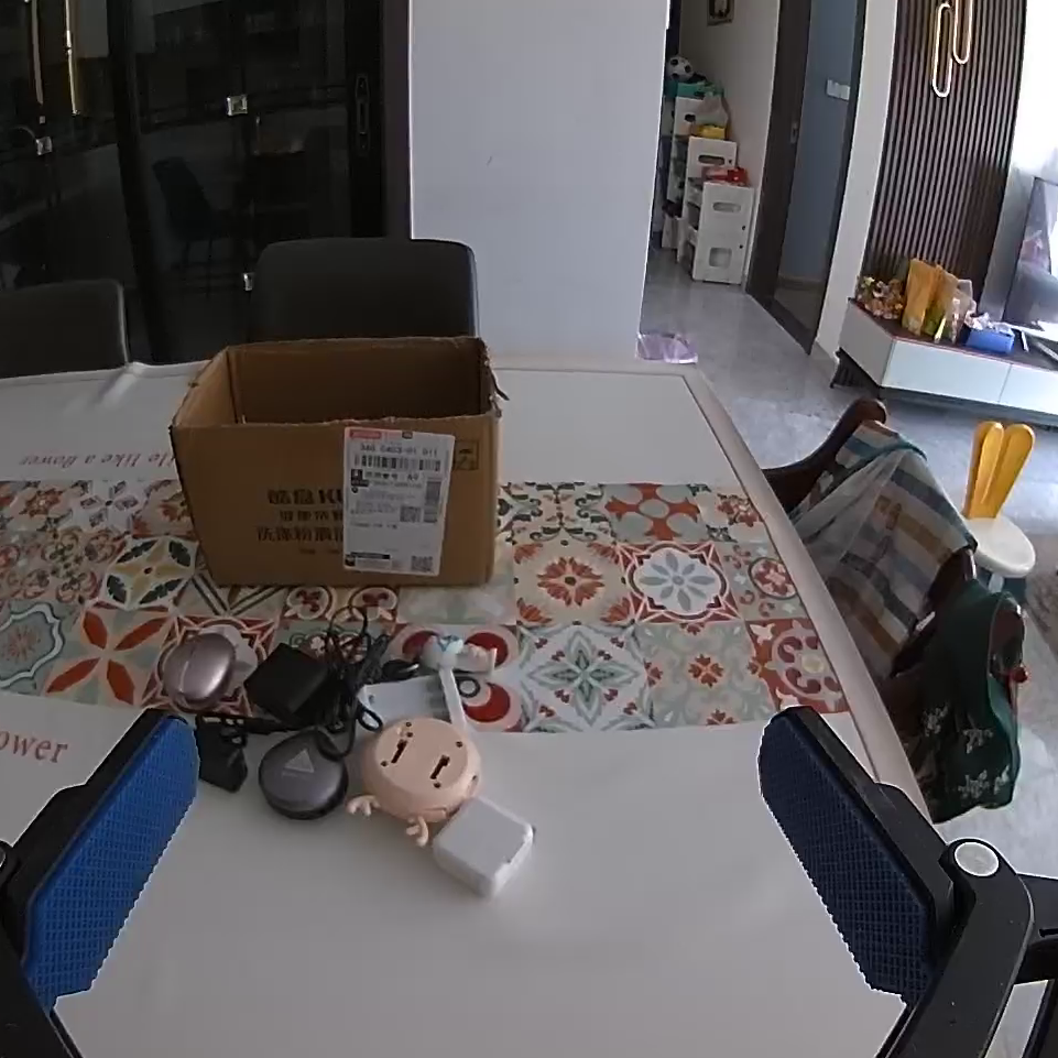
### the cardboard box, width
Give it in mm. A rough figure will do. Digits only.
227

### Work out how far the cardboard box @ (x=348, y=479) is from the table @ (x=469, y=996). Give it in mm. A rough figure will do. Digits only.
335

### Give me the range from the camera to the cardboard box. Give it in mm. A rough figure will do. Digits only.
462

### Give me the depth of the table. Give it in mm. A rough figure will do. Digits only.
287

